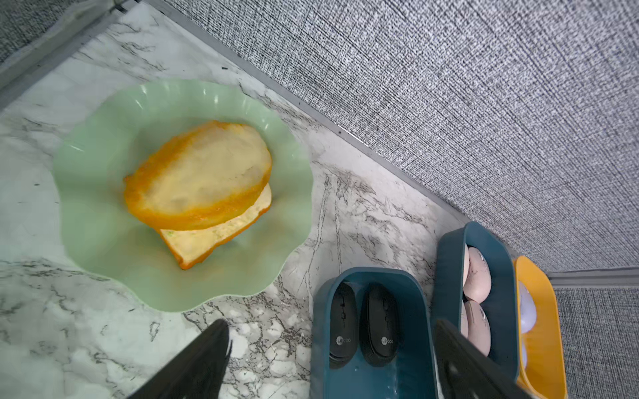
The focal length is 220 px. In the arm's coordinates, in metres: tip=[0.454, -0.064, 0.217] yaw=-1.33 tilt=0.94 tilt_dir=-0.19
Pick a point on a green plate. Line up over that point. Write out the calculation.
Green plate: at (111, 245)
Going straight down, the gripper lands at: (239, 305)
Error right in the picture ≈ -0.118 m
Error up in the picture ≈ 0.049 m
Picture right, in the arm's axes = (cos(yaw), sin(yaw)) = (cos(-1.33), sin(-1.33)) = (0.238, -0.971)
Picture up, in the arm's axes = (-sin(yaw), cos(yaw)) = (0.971, 0.238)
Move = error right × picture right + error up × picture up = -0.118 × (0.238, -0.971) + 0.049 × (0.971, 0.238) = (0.019, 0.126) m
Target = tip + move = (0.454, -0.064) + (0.019, 0.126) = (0.473, 0.062) m
Length of the move = √(0.019² + 0.126²) = 0.127 m
Lined up to begin with (within 0.02 m)? 0.127 ≥ 0.02, so no
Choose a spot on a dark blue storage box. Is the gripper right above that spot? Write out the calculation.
Dark blue storage box: at (404, 378)
Going straight down, the gripper lands at: (239, 305)
Error right in the picture ≈ 0.223 m
Error up in the picture ≈ -0.092 m
Picture right, in the arm's axes = (cos(yaw), sin(yaw)) = (cos(-1.33), sin(-1.33)) = (0.238, -0.971)
Picture up, in the arm's axes = (-sin(yaw), cos(yaw)) = (0.971, 0.238)
Move = error right × picture right + error up × picture up = 0.223 × (0.238, -0.971) + (-0.092) × (0.971, 0.238) = (-0.036, -0.238) m
Target = tip + move = (0.454, -0.064) + (-0.036, -0.238) = (0.418, -0.302) m
Length of the move = √((-0.036)² + (-0.238)²) = 0.241 m
Lined up (within 0.02 m)? 0.241 ≥ 0.02, so no
